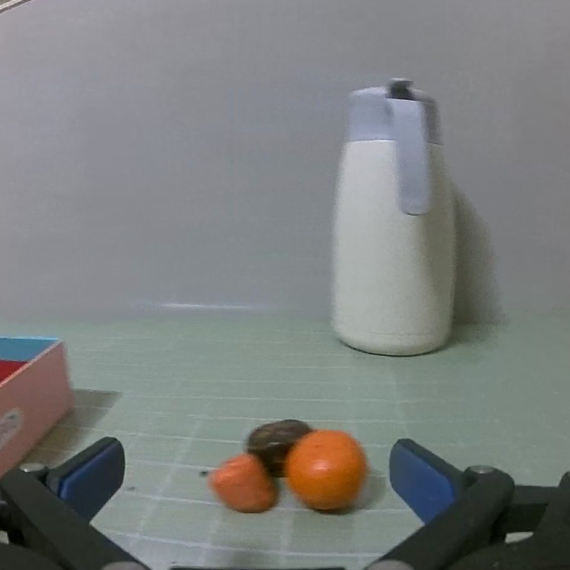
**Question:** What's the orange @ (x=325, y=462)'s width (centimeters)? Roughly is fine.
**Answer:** 4

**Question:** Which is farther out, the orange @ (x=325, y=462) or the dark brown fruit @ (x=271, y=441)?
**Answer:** dark brown fruit

